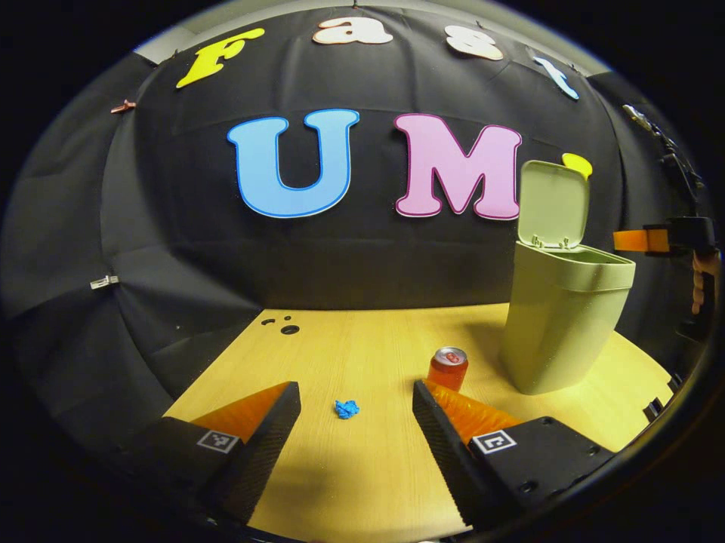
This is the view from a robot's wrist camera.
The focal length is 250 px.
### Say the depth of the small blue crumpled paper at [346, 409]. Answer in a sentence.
The camera sees the small blue crumpled paper at [346, 409] at a depth of 33.2 cm.

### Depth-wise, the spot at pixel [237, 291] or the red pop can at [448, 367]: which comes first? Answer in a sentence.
Of the two, the spot at pixel [237, 291] and the red pop can at [448, 367], the one nearest the camera is the red pop can at [448, 367].

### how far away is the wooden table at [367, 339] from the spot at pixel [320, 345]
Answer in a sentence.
The estimated distance from the wooden table at [367, 339] to the spot at pixel [320, 345] is 11.7 cm.

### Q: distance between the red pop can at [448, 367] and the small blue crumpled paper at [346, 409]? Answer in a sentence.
The vector from the red pop can at [448, 367] to the small blue crumpled paper at [346, 409] has a length of 17.9 cm.

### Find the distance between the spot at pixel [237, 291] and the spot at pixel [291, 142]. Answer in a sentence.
The distance of the spot at pixel [237, 291] from the spot at pixel [291, 142] is about 51.9 cm.

